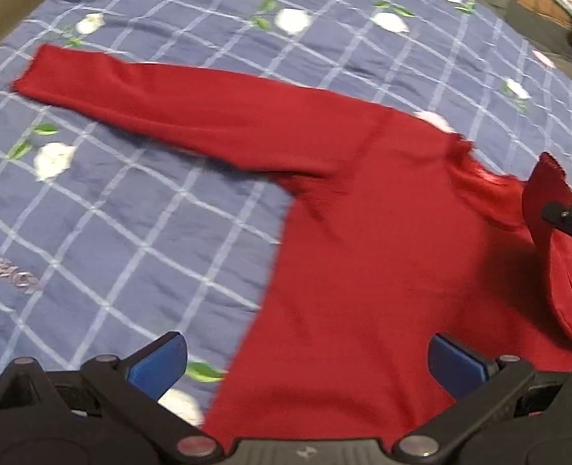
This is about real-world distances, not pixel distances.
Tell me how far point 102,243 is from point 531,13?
1.111m

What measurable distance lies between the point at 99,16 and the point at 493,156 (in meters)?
0.614

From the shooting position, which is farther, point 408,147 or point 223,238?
point 408,147

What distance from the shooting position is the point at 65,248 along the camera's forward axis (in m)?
0.339

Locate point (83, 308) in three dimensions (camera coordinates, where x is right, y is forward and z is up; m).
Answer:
(-0.197, 0.324, -0.072)

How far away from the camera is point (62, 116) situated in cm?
38.5

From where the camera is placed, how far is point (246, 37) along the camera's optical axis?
46.6 centimetres

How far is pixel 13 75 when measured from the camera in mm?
384

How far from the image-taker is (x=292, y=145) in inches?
16.11

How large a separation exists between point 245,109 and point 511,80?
471mm

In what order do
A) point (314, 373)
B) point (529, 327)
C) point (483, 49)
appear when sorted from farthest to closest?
point (483, 49) → point (529, 327) → point (314, 373)

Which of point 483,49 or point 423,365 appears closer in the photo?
point 423,365

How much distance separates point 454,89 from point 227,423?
53.2cm

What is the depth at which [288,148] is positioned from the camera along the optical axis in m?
0.407

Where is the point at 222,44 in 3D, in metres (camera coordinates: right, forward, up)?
(-0.088, 0.457, 0.251)

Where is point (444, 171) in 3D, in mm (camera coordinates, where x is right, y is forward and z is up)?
(199, 443, 79)

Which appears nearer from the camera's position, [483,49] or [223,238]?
[223,238]

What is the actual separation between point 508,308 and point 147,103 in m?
0.497

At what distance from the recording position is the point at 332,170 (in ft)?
1.342

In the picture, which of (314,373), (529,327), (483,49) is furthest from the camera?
(483,49)

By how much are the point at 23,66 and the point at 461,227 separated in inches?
24.38

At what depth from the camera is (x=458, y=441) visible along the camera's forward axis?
0.058m

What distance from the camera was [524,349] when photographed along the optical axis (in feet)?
1.264
